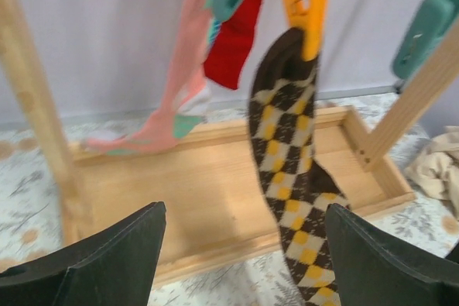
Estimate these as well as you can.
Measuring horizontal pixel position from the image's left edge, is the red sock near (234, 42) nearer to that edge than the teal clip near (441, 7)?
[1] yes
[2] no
[1]
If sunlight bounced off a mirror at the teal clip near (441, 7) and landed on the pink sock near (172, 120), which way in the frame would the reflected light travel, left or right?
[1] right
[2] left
[2]
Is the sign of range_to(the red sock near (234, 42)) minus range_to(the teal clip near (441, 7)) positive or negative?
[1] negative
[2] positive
[2]
